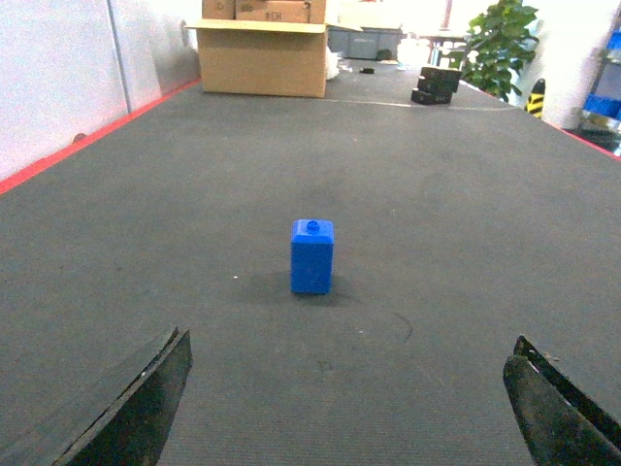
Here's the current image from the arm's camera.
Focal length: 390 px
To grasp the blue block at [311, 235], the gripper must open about 1.7 inches.
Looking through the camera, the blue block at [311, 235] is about 16.7 inches away.
